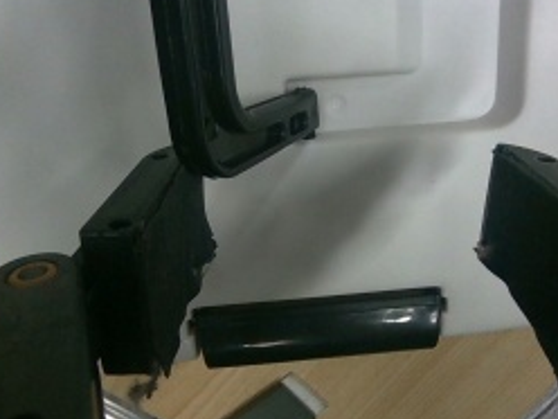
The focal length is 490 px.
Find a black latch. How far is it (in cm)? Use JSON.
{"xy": [320, 325], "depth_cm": 13.7}
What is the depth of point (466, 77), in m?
0.12
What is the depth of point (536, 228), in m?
0.08
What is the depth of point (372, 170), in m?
0.13
